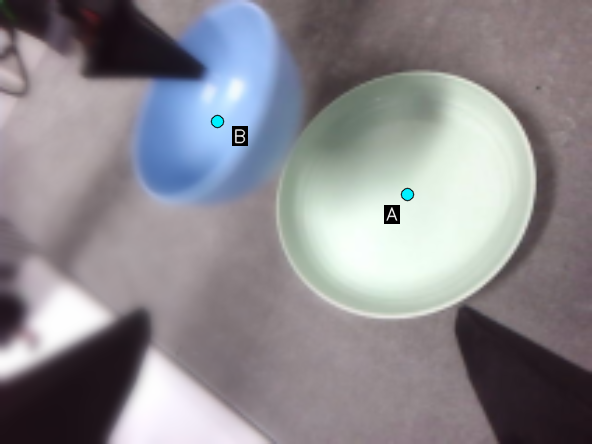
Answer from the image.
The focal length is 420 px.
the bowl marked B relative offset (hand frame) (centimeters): left by 7.5, up by 2.1, forward by 26.8
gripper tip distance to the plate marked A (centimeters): 23.4
